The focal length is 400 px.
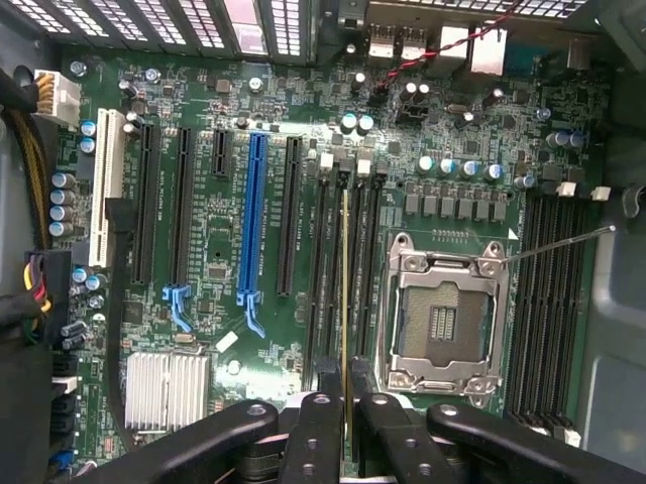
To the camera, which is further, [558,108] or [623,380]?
[558,108]

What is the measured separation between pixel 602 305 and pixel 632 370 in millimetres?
40

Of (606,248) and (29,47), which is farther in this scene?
(606,248)

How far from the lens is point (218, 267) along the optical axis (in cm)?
23.2

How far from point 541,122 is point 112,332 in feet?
0.92

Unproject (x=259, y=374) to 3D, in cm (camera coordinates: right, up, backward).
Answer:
(-3.7, -7.6, -23.6)

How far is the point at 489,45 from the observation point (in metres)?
0.20

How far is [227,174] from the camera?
8.80 inches

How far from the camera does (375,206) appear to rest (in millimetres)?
233

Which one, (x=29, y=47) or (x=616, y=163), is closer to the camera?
(x=29, y=47)

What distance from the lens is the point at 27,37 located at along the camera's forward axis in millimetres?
206

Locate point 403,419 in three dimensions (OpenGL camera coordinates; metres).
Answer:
(0.020, -0.043, -0.098)

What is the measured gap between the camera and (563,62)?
8.49 inches

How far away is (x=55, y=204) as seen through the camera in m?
0.22

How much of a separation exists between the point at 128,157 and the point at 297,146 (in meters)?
0.10

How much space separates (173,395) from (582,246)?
10.18 inches

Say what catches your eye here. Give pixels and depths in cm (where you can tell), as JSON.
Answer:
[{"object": "open CPU socket", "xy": [440, 313], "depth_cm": 23.6}, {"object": "ram", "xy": [345, 283]}]

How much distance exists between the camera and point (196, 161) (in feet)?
0.75
